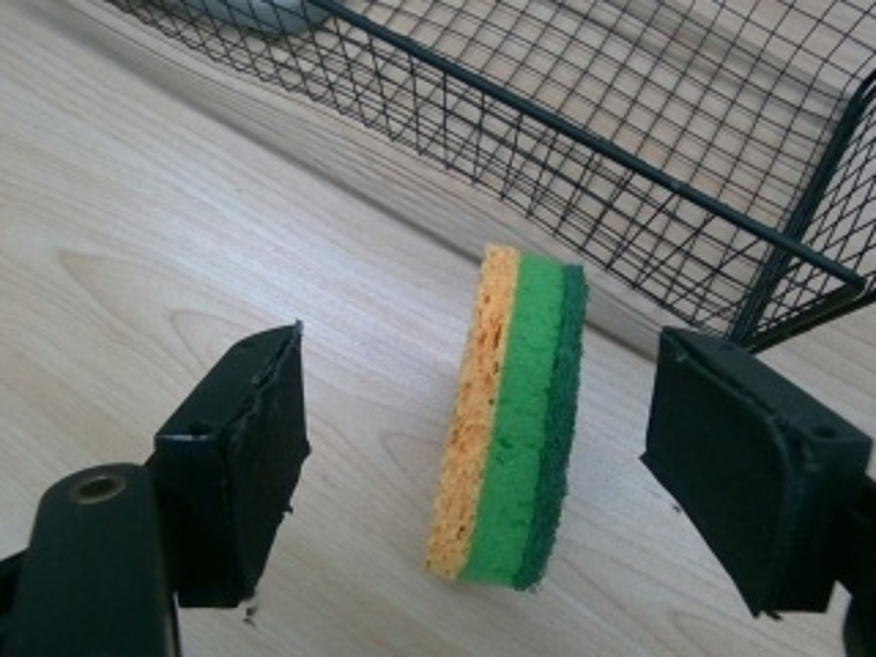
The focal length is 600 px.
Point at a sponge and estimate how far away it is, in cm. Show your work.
Position in the image: (510, 439)
Endpoints: (482, 582), (547, 260)
Size in pixels = √((547 − 482)² + (582 − 260)²) = 328 px
Actual size ≈ 7.3 cm
Depth = focal length × actual size / size in pixels = 600 × 7.3 / 328 = 13.4 cm
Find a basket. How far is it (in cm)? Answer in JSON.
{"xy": [718, 138], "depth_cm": 25.5}
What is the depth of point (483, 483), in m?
0.120
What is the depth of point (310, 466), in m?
0.219
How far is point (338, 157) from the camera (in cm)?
25.5
